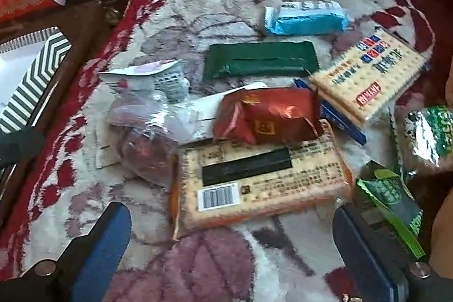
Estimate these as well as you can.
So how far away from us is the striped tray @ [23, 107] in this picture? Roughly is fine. 30 cm
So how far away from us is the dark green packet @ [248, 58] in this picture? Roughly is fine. 25 cm
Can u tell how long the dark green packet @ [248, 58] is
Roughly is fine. 10 cm
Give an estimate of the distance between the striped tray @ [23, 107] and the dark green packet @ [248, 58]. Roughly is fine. 27 cm
